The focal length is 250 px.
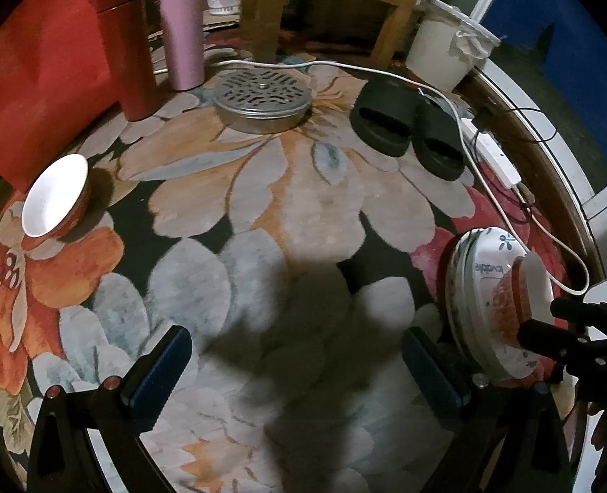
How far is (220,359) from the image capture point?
19.4 cm

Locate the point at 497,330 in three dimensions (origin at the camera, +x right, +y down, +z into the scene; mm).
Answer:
(206, 86, 196)

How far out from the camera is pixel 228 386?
185 millimetres

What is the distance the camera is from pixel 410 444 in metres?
0.18

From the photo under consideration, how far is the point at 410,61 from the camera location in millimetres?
523

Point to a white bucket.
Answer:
[447,46]

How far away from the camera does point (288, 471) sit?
0.16 m

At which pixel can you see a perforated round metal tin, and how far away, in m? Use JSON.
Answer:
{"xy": [260, 97], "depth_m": 0.291}

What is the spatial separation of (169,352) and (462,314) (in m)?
0.25

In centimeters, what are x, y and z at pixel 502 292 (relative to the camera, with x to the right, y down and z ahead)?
(20.8, 4.5, 19.8)

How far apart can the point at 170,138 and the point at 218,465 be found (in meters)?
0.38

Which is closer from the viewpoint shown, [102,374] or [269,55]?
[102,374]

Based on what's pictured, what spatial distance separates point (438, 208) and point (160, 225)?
0.35 metres

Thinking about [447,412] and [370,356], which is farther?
[370,356]

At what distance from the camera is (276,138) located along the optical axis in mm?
309

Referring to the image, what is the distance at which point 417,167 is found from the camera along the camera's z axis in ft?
1.13

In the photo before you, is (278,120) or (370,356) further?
(278,120)

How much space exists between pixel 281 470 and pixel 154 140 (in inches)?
16.01

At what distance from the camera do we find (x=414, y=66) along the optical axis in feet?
1.70

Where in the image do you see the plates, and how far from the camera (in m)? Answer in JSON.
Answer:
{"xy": [470, 295], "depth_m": 0.203}
